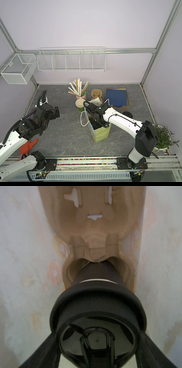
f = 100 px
the spot at pixel (x=62, y=308) range from camera = 0.083 m
dist the spot at pixel (x=54, y=317) to the spot at pixel (x=70, y=327) = 0.021 m
the spot at pixel (x=103, y=199) depth value = 0.136 m
the spot at pixel (x=103, y=199)–the spot at pixel (x=62, y=308) distance = 0.140 m
